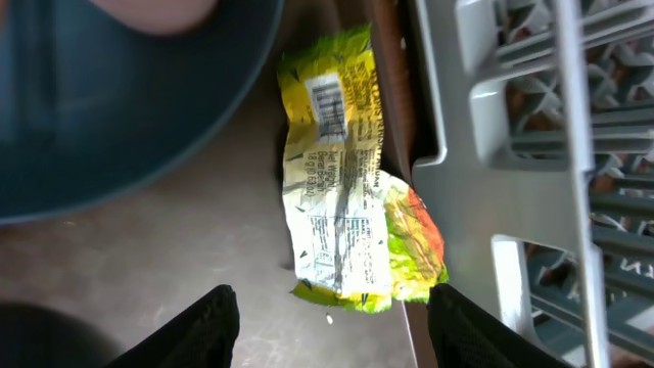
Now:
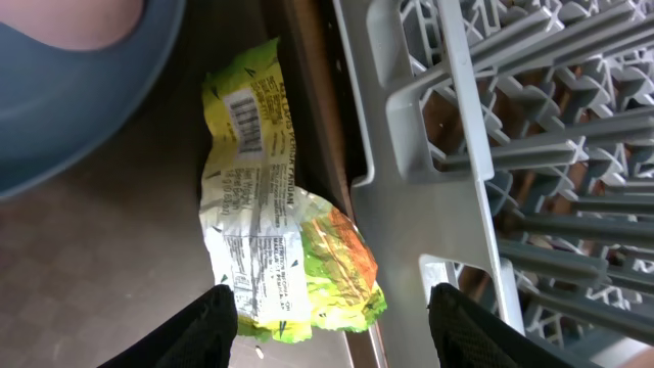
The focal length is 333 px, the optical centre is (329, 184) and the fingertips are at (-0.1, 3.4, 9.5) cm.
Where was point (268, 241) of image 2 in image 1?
[356, 222]
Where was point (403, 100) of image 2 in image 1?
[490, 88]
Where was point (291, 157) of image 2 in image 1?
[379, 143]
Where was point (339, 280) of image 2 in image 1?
[417, 257]
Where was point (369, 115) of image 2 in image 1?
[446, 100]
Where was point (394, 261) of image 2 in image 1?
[460, 237]
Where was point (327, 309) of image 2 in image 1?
[406, 282]
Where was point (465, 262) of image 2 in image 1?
[543, 243]
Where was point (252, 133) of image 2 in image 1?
[335, 117]
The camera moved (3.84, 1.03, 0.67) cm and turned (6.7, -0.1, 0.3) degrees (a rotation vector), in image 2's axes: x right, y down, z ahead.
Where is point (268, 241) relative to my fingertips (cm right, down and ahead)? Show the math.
Same point in image 1: (356, 222)
Lens distortion: small
Without the rotation = (356, 222) rotated by (-6.7, 0.1, -0.3) degrees = (357, 262)
Shift in x = 357 - 268 = 89 px
Pixels from centre = 357 - 329 = 28 px
Depth = (focal length * move right - pixels from centre * move ahead) / shift = (333 * 3.84 - 28 * 0.67) / 89 = (1278.72 - 18.76) / 89 = 1259.96 / 89 = 14.2 cm
Right of the camera = (x - centre x) * depth / focal length = (268 - 329) * 14.2 / 333 = -2.6 cm
Down from the camera = (y - centre y) * depth / focal length = (241 - 184) * 14.2 / 333 = 2.4 cm
From the fingertips = (right, down, depth) - fingertips = (-2.6, 2.4, 14.2) - (-0.1, 3.4, 9.5) = (-2.5, -1.0, 4.7) cm
Would the fingertips close on that exact spot? no
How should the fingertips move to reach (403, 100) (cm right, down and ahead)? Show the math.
Same point in image 1: (490, 88)
Lens distortion: small
Without the rotation = (490, 88) rotated by (-6.7, 0.1, -0.3) degrees = (486, 128)
Shift in x = 486 - 403 = 83 px
Pixels from centre = 486 - 329 = 157 px
Depth = (focal length * move right - pixels from centre * move ahead) / shift = (333 * 3.84 - 157 * 0.67) / 83 = (1278.72 - 105.19) / 83 = 1173.53 / 83 = 14.1 cm
Right of the camera = (x - centre x) * depth / focal length = (403 - 329) * 14.1 / 333 = 3.1 cm
Down from the camera = (y - centre y) * depth / focal length = (100 - 184) * 14.1 / 333 = -3.6 cm
From the fingertips = (right, down, depth) - fingertips = (3.1, -3.6, 14.1) - (-0.1, 3.4, 9.5) = (3.2, -7.0, 4.6) cm
Would the fingertips close on that exact spot? no
